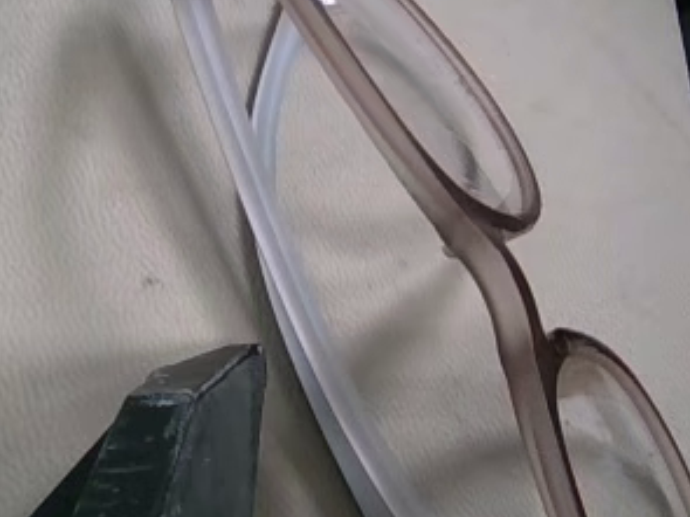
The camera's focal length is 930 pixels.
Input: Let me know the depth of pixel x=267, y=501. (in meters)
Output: ~0.105 meters
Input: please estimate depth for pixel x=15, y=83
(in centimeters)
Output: ~11.8 centimeters
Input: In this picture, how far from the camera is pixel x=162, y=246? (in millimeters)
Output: ~115 millimeters
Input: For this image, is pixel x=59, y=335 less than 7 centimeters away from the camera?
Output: No
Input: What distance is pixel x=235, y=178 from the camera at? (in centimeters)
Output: ~12.2 centimeters
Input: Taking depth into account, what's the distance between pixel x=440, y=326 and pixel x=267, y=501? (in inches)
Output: ~1.3 inches
